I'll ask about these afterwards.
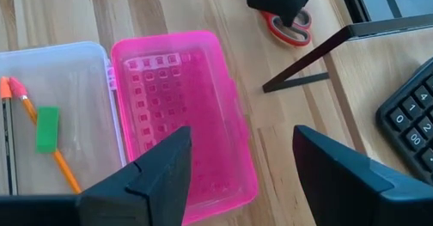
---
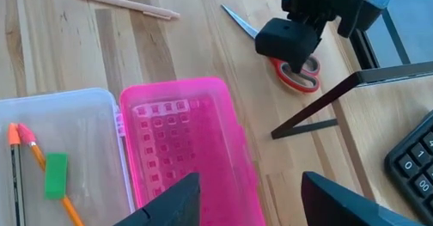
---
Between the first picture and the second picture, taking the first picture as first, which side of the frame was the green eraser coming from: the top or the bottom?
the top

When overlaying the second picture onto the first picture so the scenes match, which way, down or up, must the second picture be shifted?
up

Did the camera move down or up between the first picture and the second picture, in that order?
up

